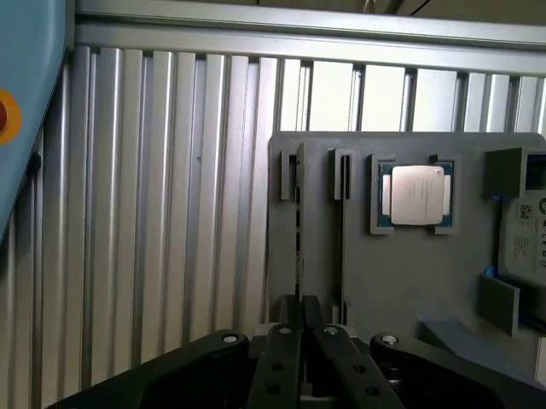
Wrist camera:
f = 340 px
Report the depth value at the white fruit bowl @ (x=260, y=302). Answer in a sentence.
I'd need a view that shows the white fruit bowl, and this one doesn't.
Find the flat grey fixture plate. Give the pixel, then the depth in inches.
(x=401, y=281), 10.0 inches
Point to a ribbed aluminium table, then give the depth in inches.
(x=171, y=213), 10.2 inches
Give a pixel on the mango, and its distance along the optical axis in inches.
I can't answer that: there isn't a mango in the photo.
